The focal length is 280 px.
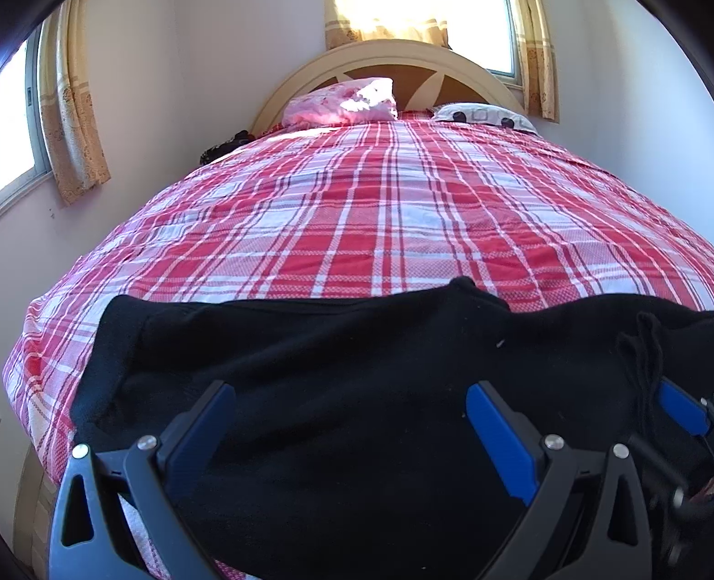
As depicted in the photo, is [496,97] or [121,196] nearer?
[121,196]

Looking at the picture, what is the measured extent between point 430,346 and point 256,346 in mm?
92

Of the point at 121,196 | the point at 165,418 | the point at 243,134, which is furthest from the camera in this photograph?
the point at 243,134

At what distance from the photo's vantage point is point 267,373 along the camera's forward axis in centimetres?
13.0

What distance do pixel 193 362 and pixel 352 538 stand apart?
4.85 inches

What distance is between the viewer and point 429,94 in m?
1.400

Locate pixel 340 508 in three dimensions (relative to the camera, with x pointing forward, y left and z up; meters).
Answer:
(0.083, 0.006, -0.083)

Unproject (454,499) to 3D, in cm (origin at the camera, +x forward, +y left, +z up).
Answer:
(8.2, -3.9, -8.2)

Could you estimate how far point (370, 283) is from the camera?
0.658ft

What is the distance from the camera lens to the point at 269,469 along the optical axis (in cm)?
9.5

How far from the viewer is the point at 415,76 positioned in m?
1.333

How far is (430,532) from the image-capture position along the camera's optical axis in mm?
73

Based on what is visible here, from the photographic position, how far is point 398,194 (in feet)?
1.113

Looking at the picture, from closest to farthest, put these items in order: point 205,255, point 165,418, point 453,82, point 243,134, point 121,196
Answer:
point 165,418
point 205,255
point 121,196
point 453,82
point 243,134

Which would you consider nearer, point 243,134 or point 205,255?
point 205,255

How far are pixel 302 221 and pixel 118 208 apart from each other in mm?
1475

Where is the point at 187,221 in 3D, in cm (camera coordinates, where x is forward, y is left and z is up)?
(34.7, 24.9, 10.4)

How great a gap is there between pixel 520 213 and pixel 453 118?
4.052ft

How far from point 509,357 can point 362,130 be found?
3.278ft

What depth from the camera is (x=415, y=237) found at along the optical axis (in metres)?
0.252

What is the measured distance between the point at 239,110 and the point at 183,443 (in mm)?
2099

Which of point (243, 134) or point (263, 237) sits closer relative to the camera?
point (263, 237)

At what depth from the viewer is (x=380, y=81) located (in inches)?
43.24
